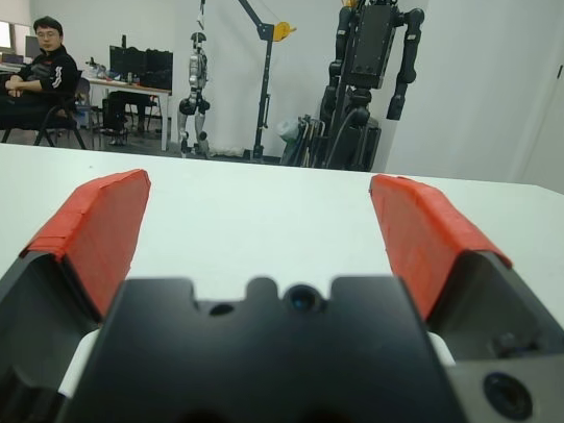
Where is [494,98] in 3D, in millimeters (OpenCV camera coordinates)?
(1565, -835, 2398)

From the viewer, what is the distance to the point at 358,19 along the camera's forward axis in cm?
165.2

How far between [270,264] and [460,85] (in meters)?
2.586

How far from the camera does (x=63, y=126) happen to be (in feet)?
7.631

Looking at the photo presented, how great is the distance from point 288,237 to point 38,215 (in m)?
0.265

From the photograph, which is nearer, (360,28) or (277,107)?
(360,28)

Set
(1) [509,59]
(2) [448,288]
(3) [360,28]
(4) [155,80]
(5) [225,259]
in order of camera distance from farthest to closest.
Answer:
(4) [155,80] → (1) [509,59] → (3) [360,28] → (5) [225,259] → (2) [448,288]

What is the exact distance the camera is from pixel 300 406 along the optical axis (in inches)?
1.70

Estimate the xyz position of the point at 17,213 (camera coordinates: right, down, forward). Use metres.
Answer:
(-0.273, 0.002, 0.305)

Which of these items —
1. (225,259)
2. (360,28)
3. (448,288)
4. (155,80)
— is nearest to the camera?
(448,288)

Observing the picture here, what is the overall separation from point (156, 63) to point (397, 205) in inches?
156.17

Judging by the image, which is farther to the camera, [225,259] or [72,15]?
[72,15]

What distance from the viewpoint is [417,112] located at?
2323 millimetres

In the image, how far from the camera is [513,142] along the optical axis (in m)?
2.532

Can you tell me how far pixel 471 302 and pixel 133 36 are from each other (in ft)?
16.269

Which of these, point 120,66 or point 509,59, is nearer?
point 509,59

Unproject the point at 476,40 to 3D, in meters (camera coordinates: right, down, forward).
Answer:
(1.350, -1.190, 2.237)

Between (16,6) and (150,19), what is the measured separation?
177.1 cm

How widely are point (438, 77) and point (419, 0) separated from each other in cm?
54.1

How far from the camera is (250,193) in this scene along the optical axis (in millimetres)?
477

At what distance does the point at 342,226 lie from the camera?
40.8 cm

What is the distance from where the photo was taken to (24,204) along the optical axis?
1.070 feet

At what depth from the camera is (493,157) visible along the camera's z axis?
2556mm
